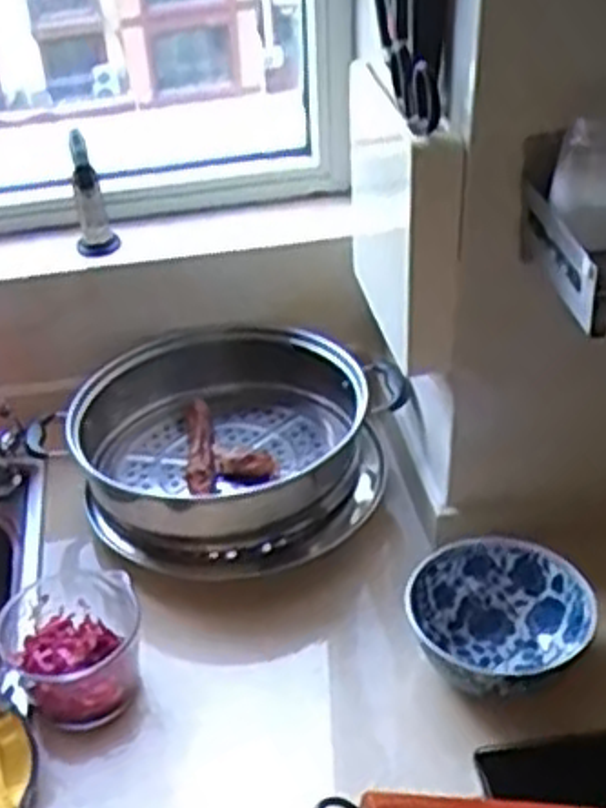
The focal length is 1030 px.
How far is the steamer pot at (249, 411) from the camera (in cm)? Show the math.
Endpoints: (68, 452), (382, 452)
True size ~ 31.3 cm
Size in pixels = 382 - 68 = 314 px
Distance from the camera = focal length * true size / size in pixels = 1030 * 31.3 / 314 = 102.7 cm
